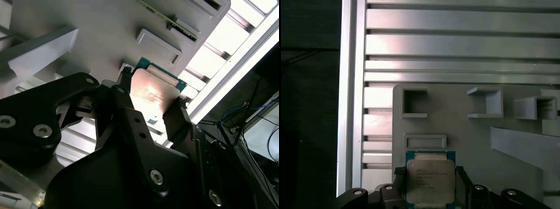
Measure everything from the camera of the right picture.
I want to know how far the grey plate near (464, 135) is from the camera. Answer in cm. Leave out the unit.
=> 25
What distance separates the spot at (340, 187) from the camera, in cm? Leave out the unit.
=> 25
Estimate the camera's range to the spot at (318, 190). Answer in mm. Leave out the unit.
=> 1058
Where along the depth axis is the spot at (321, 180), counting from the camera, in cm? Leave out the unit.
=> 106
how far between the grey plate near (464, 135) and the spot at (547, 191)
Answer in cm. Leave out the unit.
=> 15
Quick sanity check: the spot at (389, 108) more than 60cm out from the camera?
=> No
